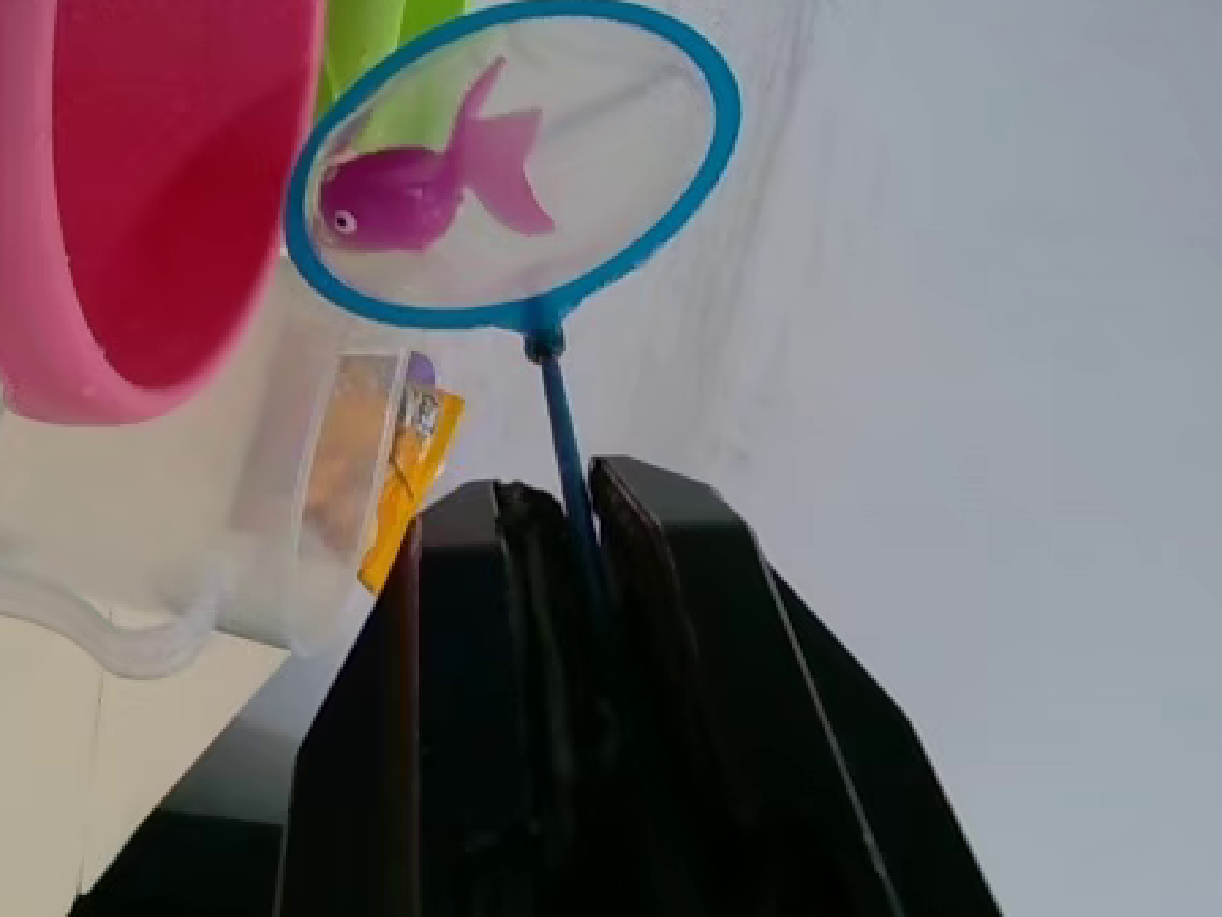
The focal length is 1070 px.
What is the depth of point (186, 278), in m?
0.178
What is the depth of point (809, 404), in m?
0.721
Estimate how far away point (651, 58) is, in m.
0.185
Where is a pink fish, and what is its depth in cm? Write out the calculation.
Location: (395, 197)
Edges: (328, 172), (533, 144)
Apparent size = √((533 − 328)² + (172 − 144)²) = 207 px
Real size ≈ 3.4 cm
Depth = focal length × real size / apparent size = 1070 × 3.4 / 207 = 17.6 cm
